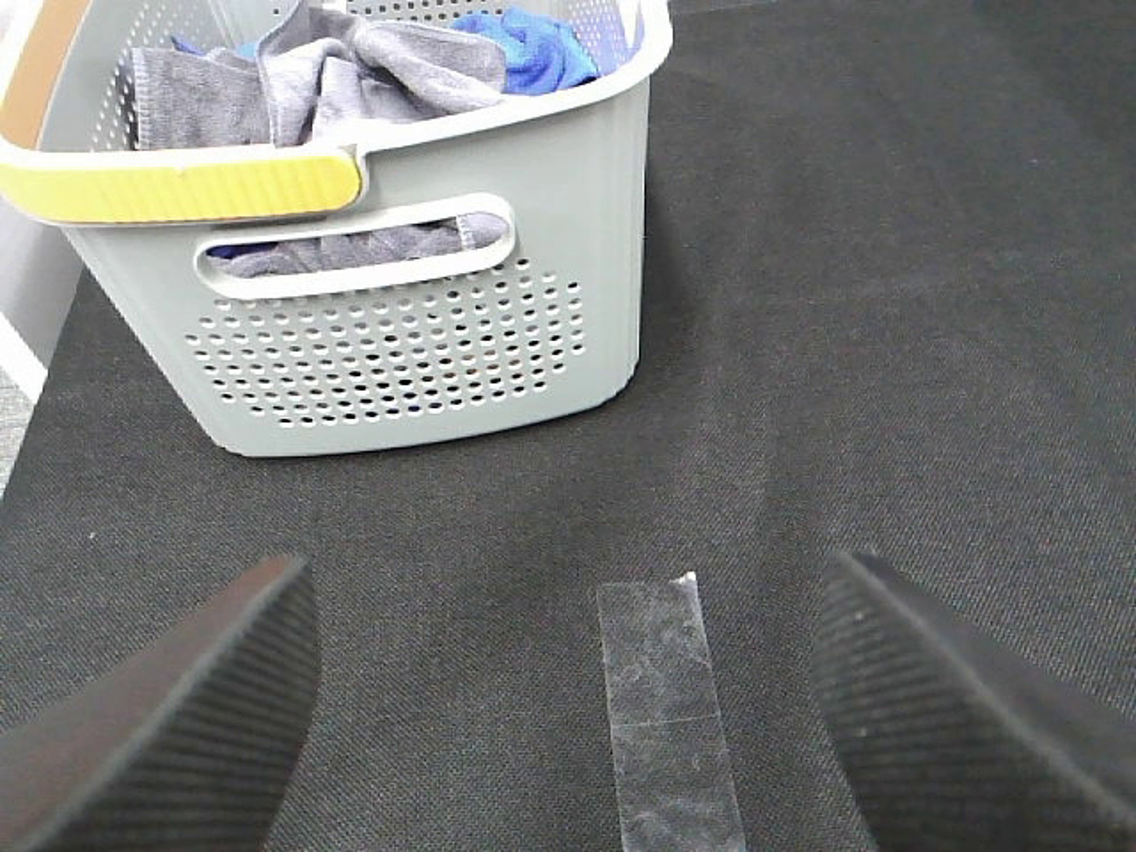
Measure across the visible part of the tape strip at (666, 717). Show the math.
Physical span ≈ 4.4 cm
Opposite edges: (609, 725), (720, 711)
Apparent span = sqrt((720 - 609)^2 + (725 - 711)^2) = 112 px
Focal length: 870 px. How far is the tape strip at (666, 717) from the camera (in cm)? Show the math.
Distance from the camera = focal length * physical span / apparent span = 870 * 4.4 / 112 = 34.2 cm
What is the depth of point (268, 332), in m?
0.37
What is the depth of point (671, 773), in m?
0.34
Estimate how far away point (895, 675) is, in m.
0.10
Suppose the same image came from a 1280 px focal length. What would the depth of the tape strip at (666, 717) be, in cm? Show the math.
Distance from the camera = focal length * physical span / apparent span = 1280 * 4.4 / 112 = 50.3 cm
